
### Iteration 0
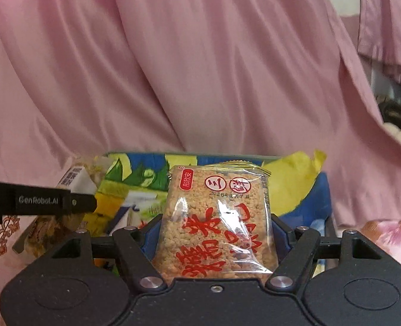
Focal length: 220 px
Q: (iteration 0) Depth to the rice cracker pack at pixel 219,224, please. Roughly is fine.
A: Approximately 0.12 m
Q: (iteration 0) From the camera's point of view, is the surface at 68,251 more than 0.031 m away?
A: Yes

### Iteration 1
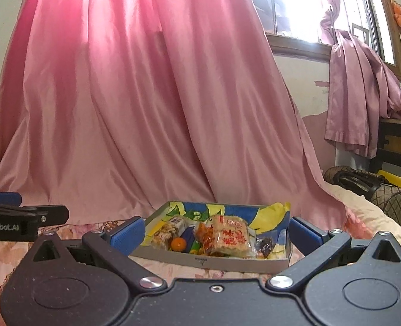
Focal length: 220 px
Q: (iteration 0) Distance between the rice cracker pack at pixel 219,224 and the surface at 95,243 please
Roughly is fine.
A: Approximately 0.07 m
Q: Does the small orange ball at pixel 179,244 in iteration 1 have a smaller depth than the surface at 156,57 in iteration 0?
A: No
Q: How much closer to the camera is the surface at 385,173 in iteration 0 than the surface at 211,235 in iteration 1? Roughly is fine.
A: 0.21 m
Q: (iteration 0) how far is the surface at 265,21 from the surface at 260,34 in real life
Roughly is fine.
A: Approximately 0.02 m
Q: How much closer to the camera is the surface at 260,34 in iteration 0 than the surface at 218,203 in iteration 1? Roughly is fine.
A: 0.37 m
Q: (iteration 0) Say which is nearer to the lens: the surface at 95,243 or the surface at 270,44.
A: The surface at 95,243
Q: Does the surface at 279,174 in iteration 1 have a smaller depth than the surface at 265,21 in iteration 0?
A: No
